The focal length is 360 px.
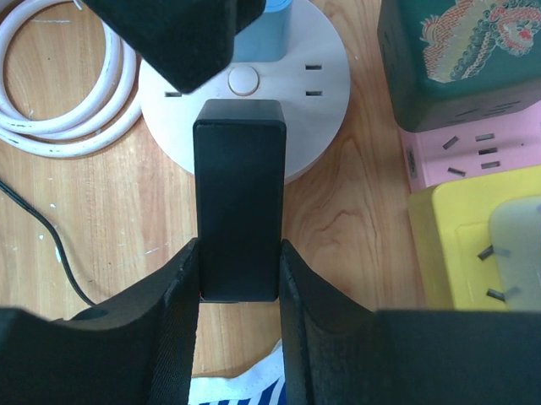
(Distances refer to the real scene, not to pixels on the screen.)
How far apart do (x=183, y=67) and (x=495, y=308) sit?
10.8 cm

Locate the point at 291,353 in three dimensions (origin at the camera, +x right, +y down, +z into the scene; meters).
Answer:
(0.005, 0.039, 0.094)

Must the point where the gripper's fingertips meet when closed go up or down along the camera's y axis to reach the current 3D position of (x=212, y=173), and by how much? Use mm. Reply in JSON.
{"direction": "up", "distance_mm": 28}

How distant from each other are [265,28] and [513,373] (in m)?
0.140

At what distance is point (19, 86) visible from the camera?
0.197 m

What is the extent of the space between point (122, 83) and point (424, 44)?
0.150m

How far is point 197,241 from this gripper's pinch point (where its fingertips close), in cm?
2.0

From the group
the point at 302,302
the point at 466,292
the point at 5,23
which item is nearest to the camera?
the point at 302,302

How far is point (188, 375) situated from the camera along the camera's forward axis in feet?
0.379

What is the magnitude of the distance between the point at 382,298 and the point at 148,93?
157 mm

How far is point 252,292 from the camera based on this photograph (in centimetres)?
13.6

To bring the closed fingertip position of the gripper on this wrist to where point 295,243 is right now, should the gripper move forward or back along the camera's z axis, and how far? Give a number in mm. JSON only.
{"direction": "forward", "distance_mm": 46}

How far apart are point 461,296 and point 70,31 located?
230mm

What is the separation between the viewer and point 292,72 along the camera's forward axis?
0.560ft

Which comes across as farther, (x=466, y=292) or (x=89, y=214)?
(x=89, y=214)

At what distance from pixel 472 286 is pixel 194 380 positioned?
141 millimetres

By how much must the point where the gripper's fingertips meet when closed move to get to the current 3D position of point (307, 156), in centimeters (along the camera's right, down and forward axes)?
(2.9, -4.0, 1.9)

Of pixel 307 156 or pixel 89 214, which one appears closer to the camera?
pixel 307 156

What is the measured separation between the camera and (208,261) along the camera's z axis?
0.435 feet

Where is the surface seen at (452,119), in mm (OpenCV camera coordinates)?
(73, -33, 148)

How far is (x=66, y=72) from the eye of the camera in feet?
0.651

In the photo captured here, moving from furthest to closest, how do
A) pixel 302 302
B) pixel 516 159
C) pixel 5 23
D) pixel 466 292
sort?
pixel 5 23, pixel 516 159, pixel 466 292, pixel 302 302

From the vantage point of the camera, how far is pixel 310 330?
0.208 feet

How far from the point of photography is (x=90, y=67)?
7.83 inches

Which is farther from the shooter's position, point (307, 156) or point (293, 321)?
point (307, 156)

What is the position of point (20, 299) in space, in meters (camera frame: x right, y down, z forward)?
(-0.135, 0.053, 0.190)

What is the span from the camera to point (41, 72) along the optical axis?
7.80 inches
